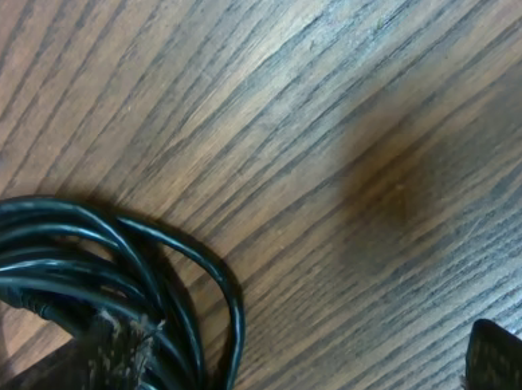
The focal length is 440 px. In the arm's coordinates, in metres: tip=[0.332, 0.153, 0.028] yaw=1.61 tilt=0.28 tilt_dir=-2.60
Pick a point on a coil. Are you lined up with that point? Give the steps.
Coil: at (46, 263)
Spot straight below the gripper: (324, 275)
Gap right in the picture: about -0.080 m
Gap up in the picture: about 0.004 m
Picture right, in the arm's axes = (cos(yaw), sin(yaw)) = (cos(1.61), sin(1.61)) = (-0.039, 0.999)
Picture up, in the arm's axes = (-sin(yaw), cos(yaw)) = (-0.999, -0.039)
Move = gap right * picture right + gap up * picture up = -0.080 * (-0.039, 0.999) + 0.004 * (-0.999, -0.039) = (-0.001, -0.080) m
New position = tip + move = (0.332, 0.153) + (-0.001, -0.080) = (0.331, 0.073) m
Length of the move = sqrt((-0.001)^2 + (-0.080)^2) = 0.080 m
Lined up (within 0.02 m)? 0.080 >= 0.02, so no
